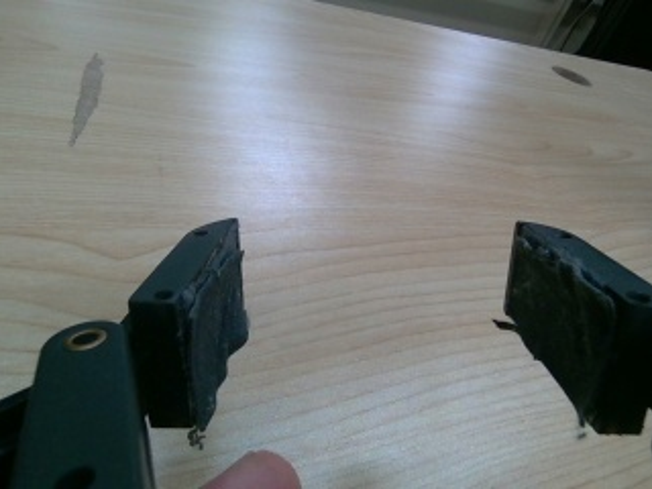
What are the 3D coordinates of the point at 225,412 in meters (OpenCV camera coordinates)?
(-0.028, 0.047, 0.124)

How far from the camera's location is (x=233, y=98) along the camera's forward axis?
0.833 feet

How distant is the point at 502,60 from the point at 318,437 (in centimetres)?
46.6

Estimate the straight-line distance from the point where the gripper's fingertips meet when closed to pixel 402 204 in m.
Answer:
0.113

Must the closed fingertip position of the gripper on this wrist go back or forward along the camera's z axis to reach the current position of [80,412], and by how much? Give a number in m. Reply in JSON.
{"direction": "back", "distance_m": 0.058}

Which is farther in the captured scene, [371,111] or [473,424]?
[371,111]

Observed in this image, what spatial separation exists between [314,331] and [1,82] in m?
0.192

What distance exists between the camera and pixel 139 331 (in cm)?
6.9

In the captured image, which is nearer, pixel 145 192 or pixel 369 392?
pixel 369 392

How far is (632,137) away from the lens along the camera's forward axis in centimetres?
39.1

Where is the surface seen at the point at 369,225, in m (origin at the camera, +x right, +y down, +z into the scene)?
(0.020, -0.009, 0.201)

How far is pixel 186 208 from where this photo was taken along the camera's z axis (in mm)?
179

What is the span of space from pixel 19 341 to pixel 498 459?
14.3 centimetres

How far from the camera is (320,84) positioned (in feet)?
0.975

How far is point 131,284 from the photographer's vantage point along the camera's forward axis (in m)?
0.146

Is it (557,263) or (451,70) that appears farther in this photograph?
(451,70)

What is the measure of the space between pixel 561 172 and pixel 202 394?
0.296 m

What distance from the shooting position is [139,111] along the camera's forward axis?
0.724 feet

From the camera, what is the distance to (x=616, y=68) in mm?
610

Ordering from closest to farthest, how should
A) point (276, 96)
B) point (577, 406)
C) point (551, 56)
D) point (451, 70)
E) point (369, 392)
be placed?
point (577, 406), point (369, 392), point (276, 96), point (451, 70), point (551, 56)

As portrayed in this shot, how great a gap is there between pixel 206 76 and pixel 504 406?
9.25 inches

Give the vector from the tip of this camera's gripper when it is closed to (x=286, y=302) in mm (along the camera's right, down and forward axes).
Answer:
(-25, 18, 45)

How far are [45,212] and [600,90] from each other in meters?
0.547

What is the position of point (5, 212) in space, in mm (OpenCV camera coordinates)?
(-111, -11, 154)

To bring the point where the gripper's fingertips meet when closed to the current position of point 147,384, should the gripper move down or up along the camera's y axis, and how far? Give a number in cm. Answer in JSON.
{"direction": "down", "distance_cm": 2.0}

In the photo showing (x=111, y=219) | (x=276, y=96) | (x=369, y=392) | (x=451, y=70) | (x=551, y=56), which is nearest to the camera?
(x=369, y=392)

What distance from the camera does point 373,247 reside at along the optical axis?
19.0cm
